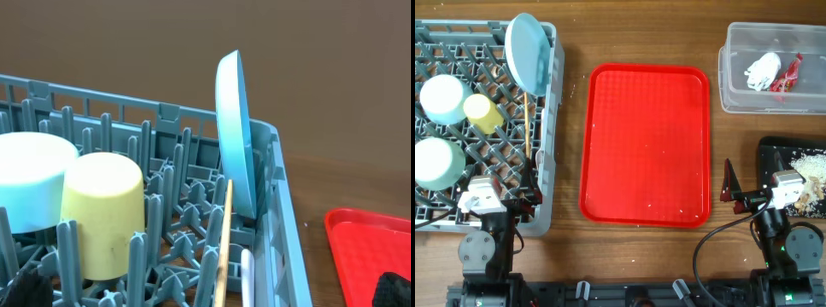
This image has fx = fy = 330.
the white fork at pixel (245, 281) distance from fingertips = 210 millimeters.
